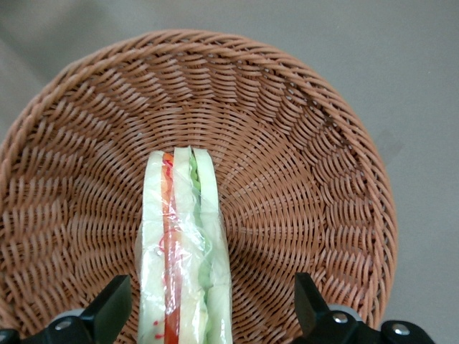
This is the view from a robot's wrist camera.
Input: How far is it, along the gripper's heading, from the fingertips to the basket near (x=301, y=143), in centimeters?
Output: 8.0 centimeters
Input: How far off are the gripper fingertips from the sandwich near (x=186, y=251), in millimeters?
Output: 18 millimeters
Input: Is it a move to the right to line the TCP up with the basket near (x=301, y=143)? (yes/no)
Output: yes
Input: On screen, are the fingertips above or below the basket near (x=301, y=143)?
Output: below
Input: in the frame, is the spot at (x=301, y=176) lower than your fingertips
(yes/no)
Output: no
